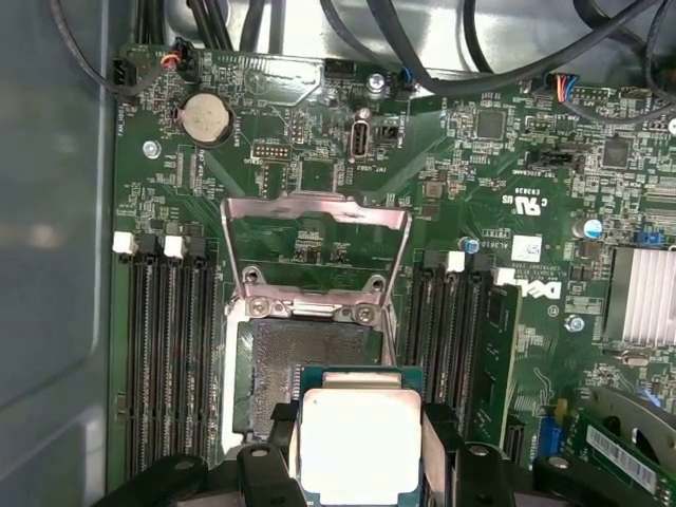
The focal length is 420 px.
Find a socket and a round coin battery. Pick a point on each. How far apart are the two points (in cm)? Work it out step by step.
Socket: at (281, 352), depth ≈ 18.8 cm
Round coin battery: at (206, 117), depth ≈ 17.7 cm
Difference in the image plane ≈ 10.7 cm
Depth difference = 18.8 - 17.7 = 1.1 cm
Straight-line distance = √(difference in the image plane² + depth difference²) = √(10.7² + 1.1²) = 10.8 cm
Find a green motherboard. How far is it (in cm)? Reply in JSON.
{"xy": [475, 190], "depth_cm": 18.9}
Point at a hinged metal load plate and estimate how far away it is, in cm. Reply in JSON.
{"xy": [318, 211], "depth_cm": 18.8}
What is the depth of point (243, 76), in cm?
18.2
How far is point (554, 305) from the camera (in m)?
0.195
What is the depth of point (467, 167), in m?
0.188
